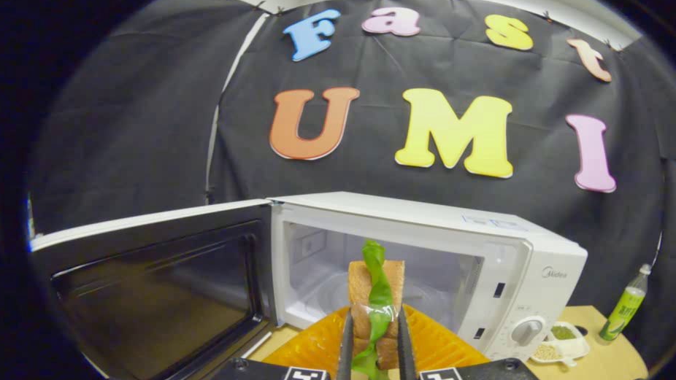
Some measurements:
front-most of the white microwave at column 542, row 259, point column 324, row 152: the white microwave at column 542, row 259
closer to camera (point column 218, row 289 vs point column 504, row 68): point column 218, row 289
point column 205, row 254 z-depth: 0.233 m
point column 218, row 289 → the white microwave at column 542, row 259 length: 0.382 m
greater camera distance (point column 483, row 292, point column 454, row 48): point column 454, row 48
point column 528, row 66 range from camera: 0.511 m
